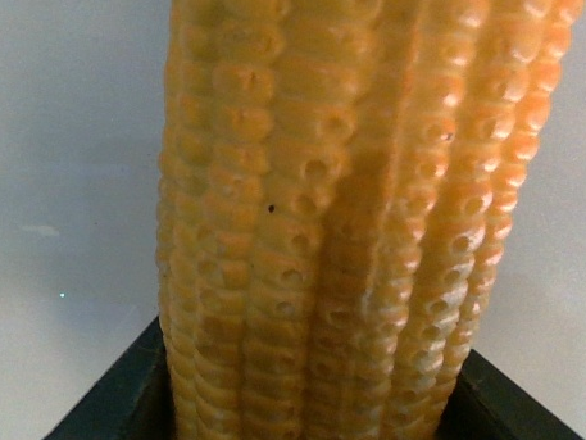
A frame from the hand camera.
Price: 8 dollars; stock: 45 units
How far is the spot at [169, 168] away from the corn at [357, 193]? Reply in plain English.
They're about 0.025 m apart.
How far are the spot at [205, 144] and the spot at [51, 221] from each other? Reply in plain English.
Best guess: 0.061 m.
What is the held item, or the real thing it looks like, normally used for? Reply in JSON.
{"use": "eating as food"}
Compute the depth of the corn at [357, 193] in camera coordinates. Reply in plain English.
It's about 0.057 m away.
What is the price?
8 dollars
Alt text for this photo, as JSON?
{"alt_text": "Close-up of a yellow-orange corn cob between dark gripper fingers over a grey surface"}
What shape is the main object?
Long and roughly cylindrical
